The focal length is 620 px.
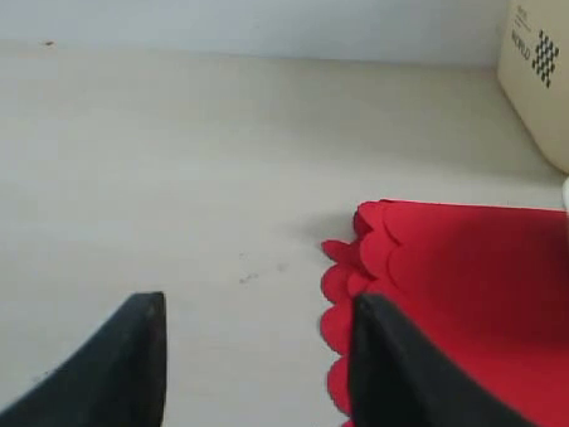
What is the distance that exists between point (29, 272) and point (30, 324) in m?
0.042

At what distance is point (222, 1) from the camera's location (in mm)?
599

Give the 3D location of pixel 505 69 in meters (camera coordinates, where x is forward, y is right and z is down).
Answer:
(0.573, 0.202, -0.132)

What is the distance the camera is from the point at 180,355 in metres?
0.318

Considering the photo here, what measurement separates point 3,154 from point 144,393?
41.1 cm

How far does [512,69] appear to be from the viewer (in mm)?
553

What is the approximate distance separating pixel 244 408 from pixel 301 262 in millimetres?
107

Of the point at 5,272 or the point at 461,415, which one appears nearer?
the point at 461,415

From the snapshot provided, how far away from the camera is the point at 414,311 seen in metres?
0.341

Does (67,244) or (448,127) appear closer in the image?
(67,244)

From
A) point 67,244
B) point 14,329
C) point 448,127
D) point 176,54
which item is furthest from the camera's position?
point 176,54

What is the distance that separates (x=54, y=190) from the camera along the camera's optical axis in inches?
16.74

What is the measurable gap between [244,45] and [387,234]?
1.038ft

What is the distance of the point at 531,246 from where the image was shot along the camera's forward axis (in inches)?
15.35

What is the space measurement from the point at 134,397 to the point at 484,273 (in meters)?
0.308

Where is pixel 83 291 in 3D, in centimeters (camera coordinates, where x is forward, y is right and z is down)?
(35.0, -11.3, 4.4)

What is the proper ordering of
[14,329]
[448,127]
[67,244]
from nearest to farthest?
1. [14,329]
2. [67,244]
3. [448,127]

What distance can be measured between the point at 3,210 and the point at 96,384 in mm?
360

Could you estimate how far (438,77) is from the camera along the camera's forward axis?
23.98 inches

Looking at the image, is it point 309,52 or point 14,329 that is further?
point 309,52

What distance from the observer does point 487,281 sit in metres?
0.364

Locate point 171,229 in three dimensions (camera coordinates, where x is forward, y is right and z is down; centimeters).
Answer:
(39.8, -7.3, 1.1)

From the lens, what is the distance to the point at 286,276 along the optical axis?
0.370 metres
